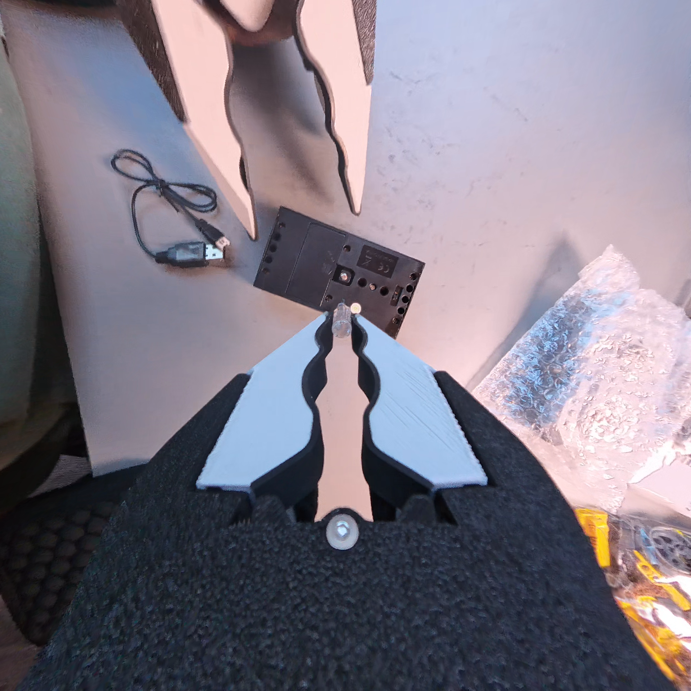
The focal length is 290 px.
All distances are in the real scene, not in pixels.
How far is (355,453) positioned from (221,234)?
0.637ft

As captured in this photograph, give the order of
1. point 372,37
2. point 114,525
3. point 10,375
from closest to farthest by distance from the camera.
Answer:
point 114,525
point 372,37
point 10,375

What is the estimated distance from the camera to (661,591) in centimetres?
21.2

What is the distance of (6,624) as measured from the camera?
1045 mm

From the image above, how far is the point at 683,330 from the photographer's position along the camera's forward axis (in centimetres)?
19.5

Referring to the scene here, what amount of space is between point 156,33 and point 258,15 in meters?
0.054

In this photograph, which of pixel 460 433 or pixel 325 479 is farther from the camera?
pixel 325 479

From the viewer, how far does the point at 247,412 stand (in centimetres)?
8.1

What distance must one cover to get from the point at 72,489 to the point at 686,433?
1.524 feet

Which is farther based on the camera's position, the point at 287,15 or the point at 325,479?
the point at 325,479

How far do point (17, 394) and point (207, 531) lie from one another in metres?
0.235

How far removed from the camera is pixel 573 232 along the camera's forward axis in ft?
0.727

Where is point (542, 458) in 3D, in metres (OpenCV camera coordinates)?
(0.146, 0.084, 0.214)

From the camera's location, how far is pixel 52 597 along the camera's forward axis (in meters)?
0.221

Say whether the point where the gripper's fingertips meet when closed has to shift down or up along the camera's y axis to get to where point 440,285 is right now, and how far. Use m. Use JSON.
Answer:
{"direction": "up", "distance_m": 0.031}

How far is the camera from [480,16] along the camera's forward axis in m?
0.206

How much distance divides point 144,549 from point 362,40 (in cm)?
20.2

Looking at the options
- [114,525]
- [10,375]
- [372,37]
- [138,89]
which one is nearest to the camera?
[114,525]

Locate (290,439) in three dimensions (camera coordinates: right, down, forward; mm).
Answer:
(-14, 24, 73)

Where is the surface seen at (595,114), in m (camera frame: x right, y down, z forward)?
(0.184, -0.170, 0.214)

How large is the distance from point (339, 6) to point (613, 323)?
0.232m

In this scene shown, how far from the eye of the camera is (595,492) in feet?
0.677

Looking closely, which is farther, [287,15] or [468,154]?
[468,154]

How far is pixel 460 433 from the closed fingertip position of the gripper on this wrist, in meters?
0.091

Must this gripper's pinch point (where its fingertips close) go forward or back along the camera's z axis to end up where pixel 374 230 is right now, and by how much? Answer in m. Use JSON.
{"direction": "forward", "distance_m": 0.065}

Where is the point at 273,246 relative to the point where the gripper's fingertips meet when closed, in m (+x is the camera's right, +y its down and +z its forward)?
(-0.049, -0.052, 0.043)

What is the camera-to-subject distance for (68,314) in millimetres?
218
